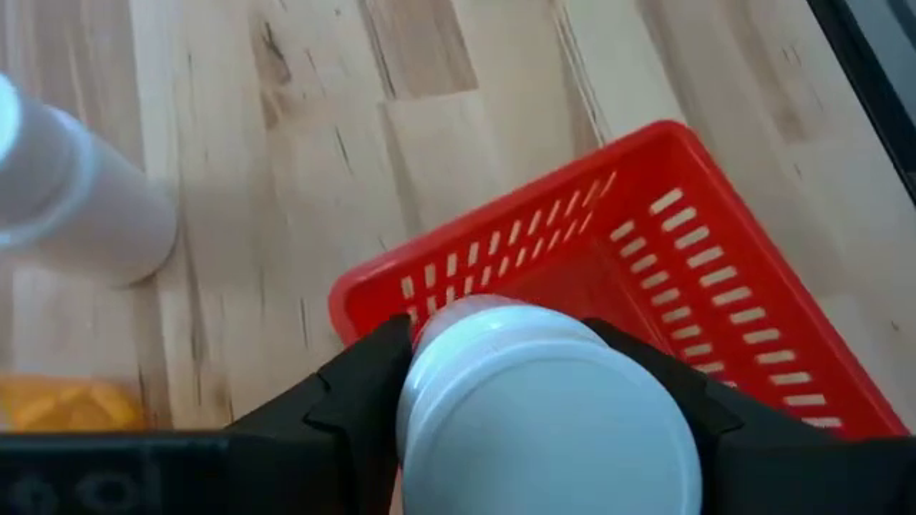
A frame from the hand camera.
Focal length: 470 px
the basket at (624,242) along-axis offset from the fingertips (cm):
6.6
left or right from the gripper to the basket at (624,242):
right
